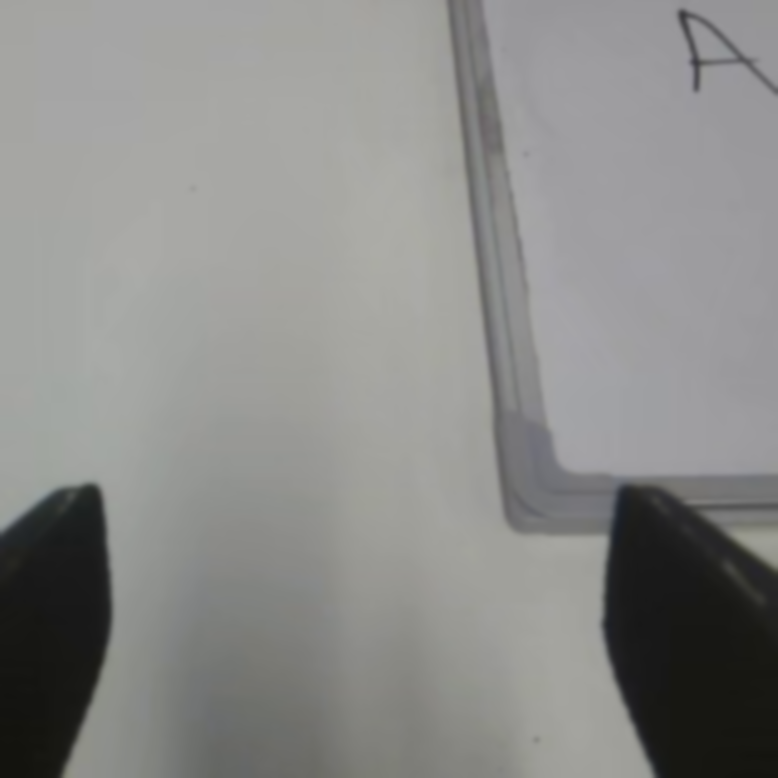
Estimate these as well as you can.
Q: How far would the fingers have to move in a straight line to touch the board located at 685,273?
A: 35.1cm.
